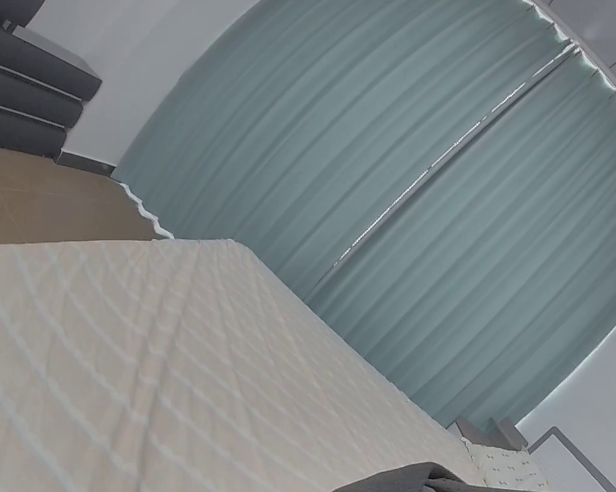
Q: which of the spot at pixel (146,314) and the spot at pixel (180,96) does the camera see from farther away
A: the spot at pixel (180,96)
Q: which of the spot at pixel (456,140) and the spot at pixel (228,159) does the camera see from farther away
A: the spot at pixel (228,159)
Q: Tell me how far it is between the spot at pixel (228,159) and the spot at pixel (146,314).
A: 1.57 m
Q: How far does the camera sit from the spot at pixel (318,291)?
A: 1.89 m
